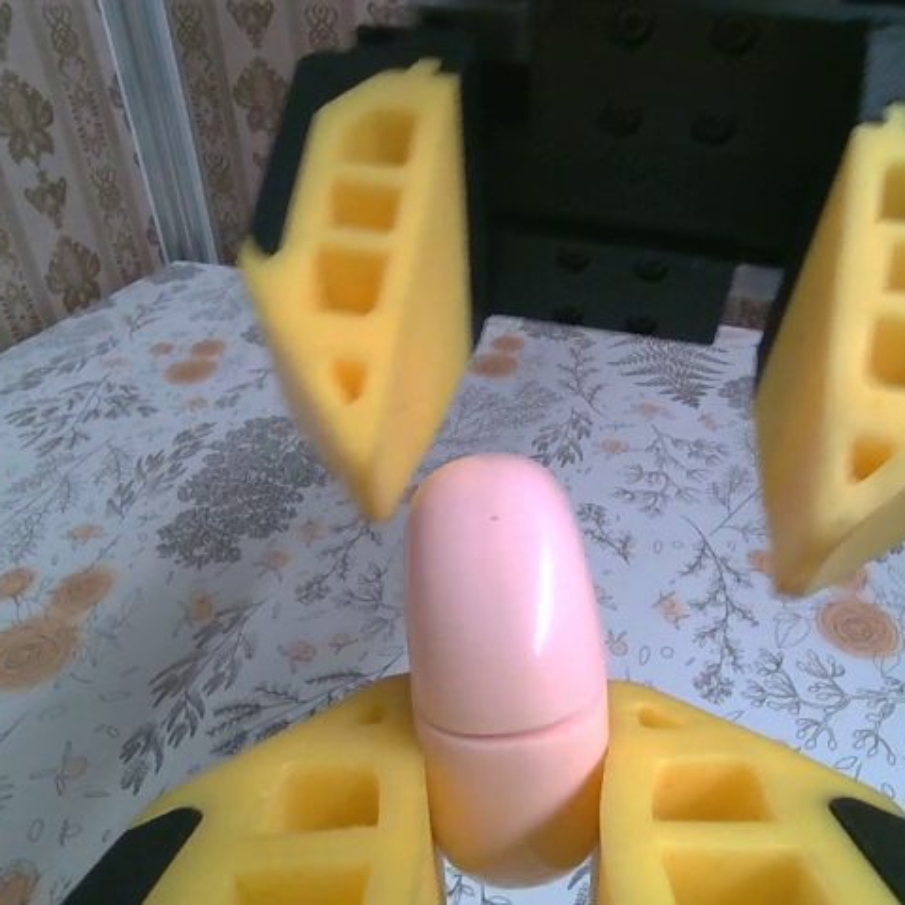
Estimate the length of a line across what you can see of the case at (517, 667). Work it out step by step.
True span ≈ 1.9 cm
Endpoints: (411, 676), (605, 661)
Span in the image = sqrt((605 - 411)^2 + (676 - 661)^2) = 195 px
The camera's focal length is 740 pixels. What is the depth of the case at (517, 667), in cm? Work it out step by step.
Depth = focal length * true span / span in the image = 740 * 1.9 / 195 = 7.2 cm
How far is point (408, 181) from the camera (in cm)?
10.3
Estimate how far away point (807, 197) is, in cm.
12.9
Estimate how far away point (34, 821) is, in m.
0.278
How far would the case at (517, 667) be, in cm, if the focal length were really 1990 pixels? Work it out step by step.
Depth = focal length * true span / span in the image = 1990 * 1.9 / 195 = 19.4 cm
